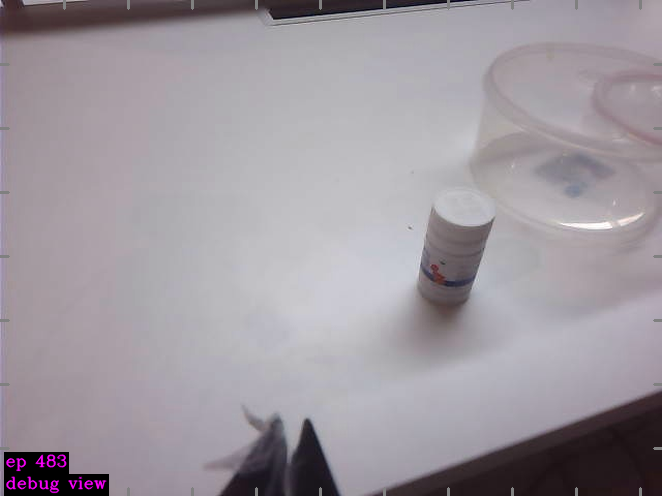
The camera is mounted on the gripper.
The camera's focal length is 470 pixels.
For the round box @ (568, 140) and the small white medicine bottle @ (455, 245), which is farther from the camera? round box
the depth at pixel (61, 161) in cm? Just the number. 36.3
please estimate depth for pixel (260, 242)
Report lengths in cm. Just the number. 30.6
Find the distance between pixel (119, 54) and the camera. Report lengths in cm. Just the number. 50.0
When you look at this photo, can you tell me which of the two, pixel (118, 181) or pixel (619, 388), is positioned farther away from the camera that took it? pixel (118, 181)
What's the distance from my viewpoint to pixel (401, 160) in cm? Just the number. 37.7
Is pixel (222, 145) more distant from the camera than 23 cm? yep
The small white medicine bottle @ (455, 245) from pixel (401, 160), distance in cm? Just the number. 15.3
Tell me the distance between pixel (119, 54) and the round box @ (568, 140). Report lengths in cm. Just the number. 45.2
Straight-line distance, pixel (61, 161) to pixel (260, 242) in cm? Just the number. 18.3
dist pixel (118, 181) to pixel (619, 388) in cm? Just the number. 34.5
